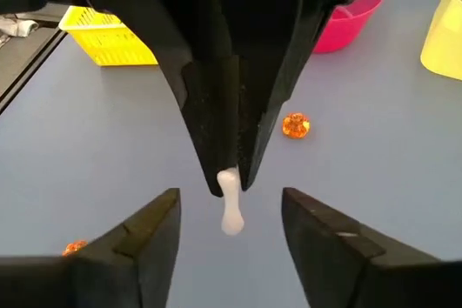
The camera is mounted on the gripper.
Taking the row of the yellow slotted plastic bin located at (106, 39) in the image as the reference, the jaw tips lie below it.
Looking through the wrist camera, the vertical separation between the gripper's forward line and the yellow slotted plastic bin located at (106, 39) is 6.7 cm up.
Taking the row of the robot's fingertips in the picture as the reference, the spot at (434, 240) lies below it.
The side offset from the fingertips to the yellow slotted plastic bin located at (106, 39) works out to 10.7 cm to the left.
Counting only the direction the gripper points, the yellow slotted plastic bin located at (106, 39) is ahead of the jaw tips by 19.9 cm.
